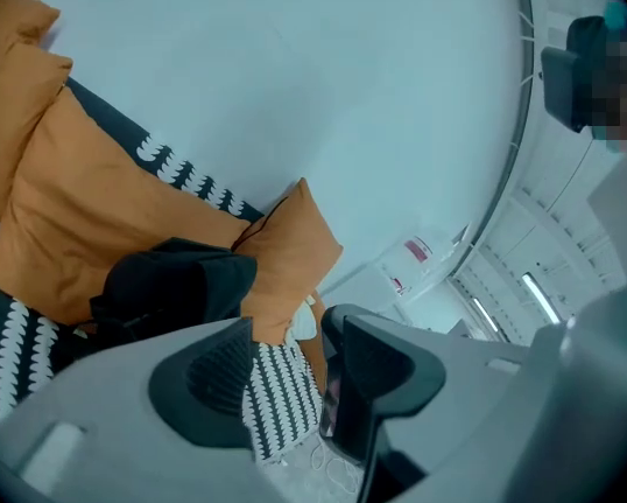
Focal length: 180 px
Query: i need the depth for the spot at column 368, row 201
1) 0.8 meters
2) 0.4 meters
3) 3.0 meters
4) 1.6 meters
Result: 1) 0.8 meters
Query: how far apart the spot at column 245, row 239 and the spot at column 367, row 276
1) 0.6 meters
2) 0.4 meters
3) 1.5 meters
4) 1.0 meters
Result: 4) 1.0 meters
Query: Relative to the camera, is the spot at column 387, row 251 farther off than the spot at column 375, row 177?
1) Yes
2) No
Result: 1) Yes
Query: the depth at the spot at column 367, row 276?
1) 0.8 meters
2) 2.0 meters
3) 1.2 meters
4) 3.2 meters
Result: 3) 1.2 meters
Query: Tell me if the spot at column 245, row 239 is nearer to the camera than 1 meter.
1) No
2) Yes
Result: 2) Yes
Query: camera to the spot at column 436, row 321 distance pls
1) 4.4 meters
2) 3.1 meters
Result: 1) 4.4 meters
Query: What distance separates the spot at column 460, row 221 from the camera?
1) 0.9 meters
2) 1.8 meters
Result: 2) 1.8 meters
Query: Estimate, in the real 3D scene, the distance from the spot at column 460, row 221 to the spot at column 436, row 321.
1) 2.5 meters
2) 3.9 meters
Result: 2) 3.9 meters
